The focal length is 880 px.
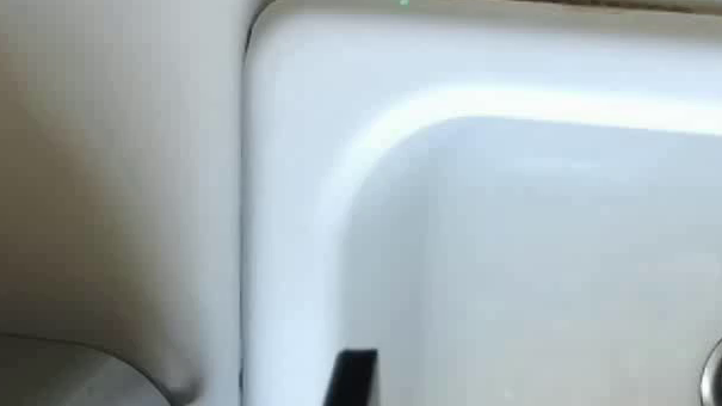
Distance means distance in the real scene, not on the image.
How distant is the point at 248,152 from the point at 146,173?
0.049 meters

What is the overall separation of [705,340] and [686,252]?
6.5cm

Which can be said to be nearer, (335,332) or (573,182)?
(335,332)

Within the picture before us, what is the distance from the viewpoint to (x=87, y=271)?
0.412 m

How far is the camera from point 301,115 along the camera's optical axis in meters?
0.365

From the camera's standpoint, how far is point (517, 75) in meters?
0.347

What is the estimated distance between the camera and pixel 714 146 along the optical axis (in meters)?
0.518

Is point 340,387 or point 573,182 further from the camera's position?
point 573,182

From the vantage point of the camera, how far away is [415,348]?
0.556 meters

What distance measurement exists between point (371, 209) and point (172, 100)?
9.6 centimetres

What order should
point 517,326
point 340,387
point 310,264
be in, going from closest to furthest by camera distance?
point 340,387, point 310,264, point 517,326

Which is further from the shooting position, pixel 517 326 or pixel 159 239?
pixel 517 326

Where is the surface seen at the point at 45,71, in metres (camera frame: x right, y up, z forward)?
(-0.131, 0.054, 0.392)

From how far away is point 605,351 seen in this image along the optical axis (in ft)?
1.847

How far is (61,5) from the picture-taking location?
383mm

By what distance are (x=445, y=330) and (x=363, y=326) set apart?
15.1 centimetres

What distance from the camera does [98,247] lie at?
40.8 centimetres

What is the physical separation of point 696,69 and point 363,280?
17.6 centimetres

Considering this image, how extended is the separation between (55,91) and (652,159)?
0.334m

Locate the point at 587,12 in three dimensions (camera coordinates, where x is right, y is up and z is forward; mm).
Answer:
(89, 74, 341)

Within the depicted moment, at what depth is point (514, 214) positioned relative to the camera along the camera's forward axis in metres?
0.544

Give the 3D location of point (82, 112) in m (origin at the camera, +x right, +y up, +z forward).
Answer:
(-0.117, 0.037, 0.393)

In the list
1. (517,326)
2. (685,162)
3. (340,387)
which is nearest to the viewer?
(340,387)
